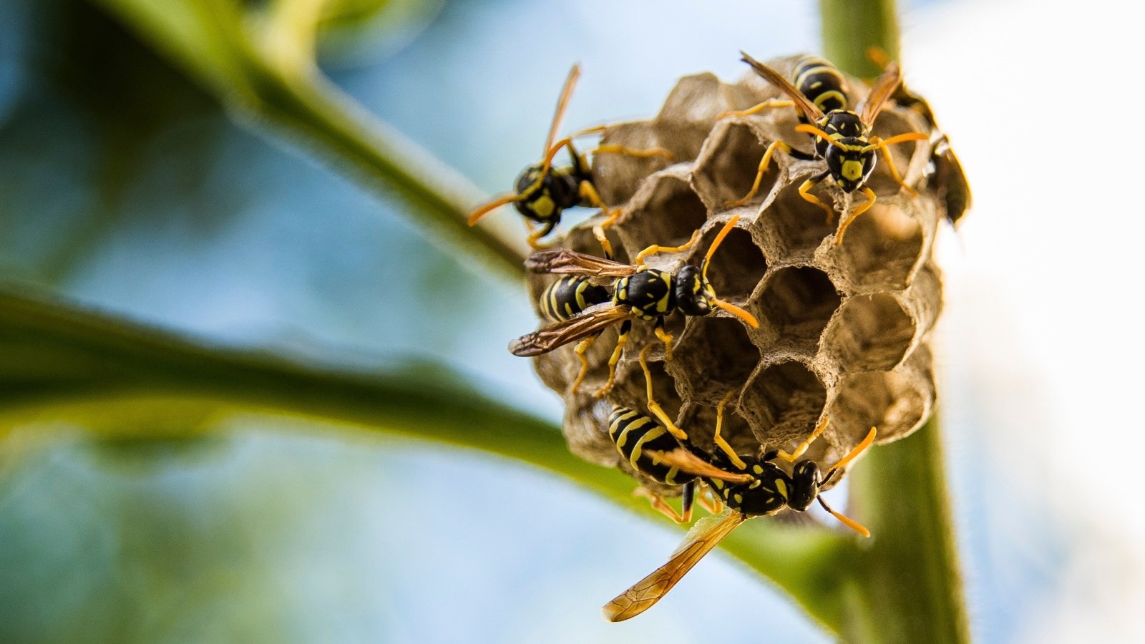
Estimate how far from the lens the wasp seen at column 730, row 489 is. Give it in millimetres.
From where the picture was taken, the wasp seen at column 730, row 489 is about 97 mm away.
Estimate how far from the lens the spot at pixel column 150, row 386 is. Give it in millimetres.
From where the picture was taken, the spot at pixel column 150, row 386 is about 114 mm away.
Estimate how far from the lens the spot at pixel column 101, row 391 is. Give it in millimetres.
From where the picture was taken, the spot at pixel column 101, row 391 is about 116 mm away.
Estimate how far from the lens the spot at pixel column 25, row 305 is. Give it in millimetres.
From where the picture was taken, the spot at pixel column 25, row 305 is about 112 mm away.
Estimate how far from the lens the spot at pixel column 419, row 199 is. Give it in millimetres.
From where the picture was taken, the spot at pixel column 419, row 199 is about 125 mm away.
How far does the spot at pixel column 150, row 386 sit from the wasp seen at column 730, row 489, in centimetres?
The spot at pixel column 150, row 386 lies at a distance from the wasp seen at column 730, row 489 of about 4.5 cm.
